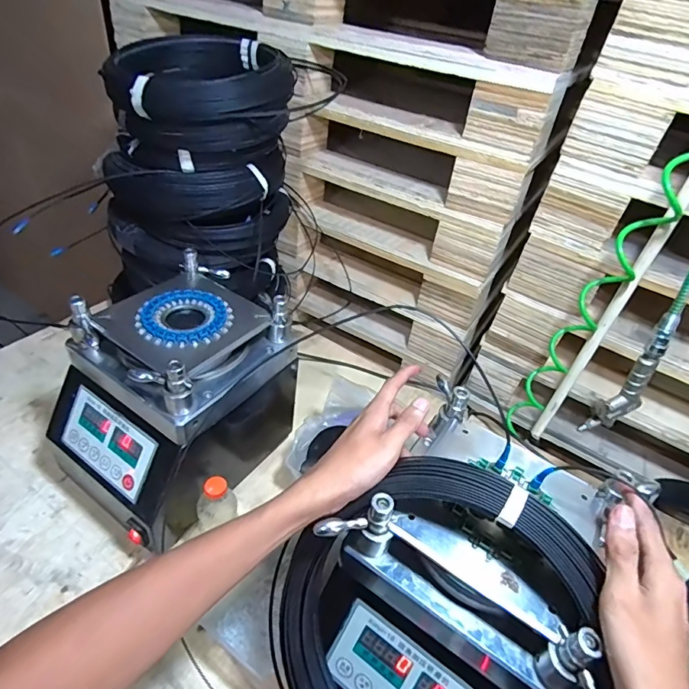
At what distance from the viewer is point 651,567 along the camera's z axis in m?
0.34

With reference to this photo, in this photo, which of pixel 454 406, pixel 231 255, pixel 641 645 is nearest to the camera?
pixel 641 645

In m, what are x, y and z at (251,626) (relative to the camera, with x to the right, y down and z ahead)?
(-0.111, 0.339, 0.548)

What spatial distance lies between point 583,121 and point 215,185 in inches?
23.31

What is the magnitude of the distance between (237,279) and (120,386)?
0.41 meters

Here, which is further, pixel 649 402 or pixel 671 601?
pixel 649 402

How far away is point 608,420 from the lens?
2.002 ft

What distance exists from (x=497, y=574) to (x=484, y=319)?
0.74m

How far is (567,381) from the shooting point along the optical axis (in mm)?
799

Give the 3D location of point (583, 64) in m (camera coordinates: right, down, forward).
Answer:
(0.388, -0.453, 0.739)

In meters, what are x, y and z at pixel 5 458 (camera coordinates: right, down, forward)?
(-0.526, 0.177, 0.709)

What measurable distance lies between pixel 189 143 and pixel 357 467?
2.060ft

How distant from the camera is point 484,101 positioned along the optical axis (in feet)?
2.44

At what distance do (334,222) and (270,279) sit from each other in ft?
0.69

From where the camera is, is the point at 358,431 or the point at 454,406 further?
the point at 454,406

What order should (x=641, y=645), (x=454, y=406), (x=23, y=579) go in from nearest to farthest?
(x=641, y=645) < (x=454, y=406) < (x=23, y=579)

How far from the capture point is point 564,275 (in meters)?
0.79

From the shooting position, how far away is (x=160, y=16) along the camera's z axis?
1.04 meters

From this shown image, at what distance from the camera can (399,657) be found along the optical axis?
42.7cm

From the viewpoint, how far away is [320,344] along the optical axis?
1054 mm

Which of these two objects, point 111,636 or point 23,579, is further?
point 23,579

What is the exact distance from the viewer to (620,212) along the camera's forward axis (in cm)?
70.8

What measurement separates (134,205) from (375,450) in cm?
66.9
